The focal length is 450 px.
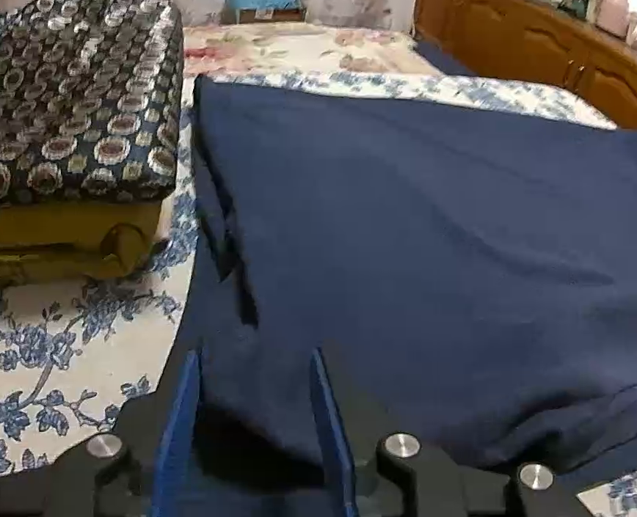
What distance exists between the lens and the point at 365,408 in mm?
93

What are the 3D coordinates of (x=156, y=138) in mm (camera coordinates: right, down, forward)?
(-70, -53, 185)

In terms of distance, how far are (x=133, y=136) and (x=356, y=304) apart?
0.12m

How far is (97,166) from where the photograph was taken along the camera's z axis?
16.3 cm

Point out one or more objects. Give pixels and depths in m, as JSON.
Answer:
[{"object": "folded navy-blue cloth garment", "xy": [482, 256], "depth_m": 0.244}, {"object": "dark patterned folded quilt", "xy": [56, 109], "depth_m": 0.196}, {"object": "blue-flowered white bedspread", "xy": [56, 366], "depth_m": 0.162}]

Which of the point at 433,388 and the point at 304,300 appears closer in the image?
the point at 433,388

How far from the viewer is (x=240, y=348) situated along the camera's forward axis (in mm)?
168

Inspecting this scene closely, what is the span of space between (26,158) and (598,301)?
298 millimetres

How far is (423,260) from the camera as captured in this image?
0.23 meters

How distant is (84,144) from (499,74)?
6.431 ft

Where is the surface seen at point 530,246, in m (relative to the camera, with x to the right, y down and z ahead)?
(0.132, -0.006, 0.258)

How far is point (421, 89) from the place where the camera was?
428 millimetres

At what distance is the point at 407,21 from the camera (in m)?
2.21

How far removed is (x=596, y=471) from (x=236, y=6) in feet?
6.80

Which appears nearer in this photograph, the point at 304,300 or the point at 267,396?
the point at 267,396

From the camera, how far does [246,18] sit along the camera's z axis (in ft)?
5.75

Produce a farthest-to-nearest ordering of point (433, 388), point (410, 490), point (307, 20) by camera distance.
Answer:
point (307, 20)
point (433, 388)
point (410, 490)

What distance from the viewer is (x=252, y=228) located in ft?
0.71
